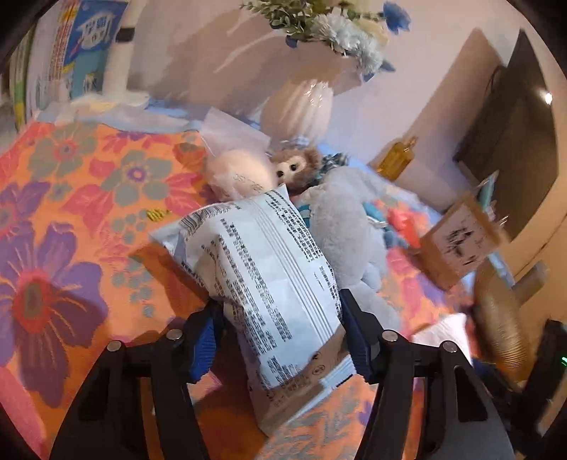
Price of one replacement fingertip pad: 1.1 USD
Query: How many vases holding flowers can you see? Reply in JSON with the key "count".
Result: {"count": 1}
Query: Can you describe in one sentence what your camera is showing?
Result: Black gripper fingers are at a white packet with printed text, above a bright orange floral cloth, with soft toys, a vase of flowers and other household items behind it.
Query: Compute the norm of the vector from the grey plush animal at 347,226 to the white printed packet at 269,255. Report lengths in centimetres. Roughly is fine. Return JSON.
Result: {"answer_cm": 6}
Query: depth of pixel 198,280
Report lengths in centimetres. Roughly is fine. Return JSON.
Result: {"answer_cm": 10}
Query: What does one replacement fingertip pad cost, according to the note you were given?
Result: One replacement fingertip pad costs 1.1 USD.
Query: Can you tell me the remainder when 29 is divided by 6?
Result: The remainder is 5.
